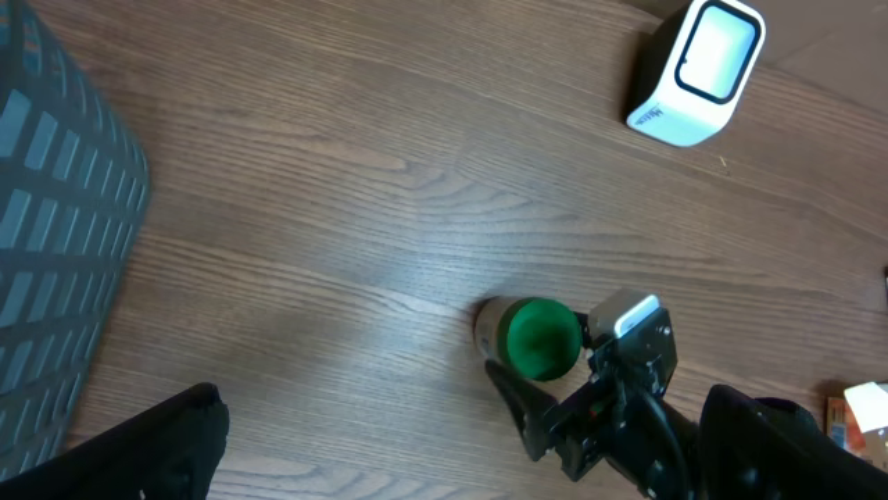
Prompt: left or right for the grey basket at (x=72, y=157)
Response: Left!

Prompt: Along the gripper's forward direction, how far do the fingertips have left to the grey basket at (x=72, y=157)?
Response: 6.0 in.

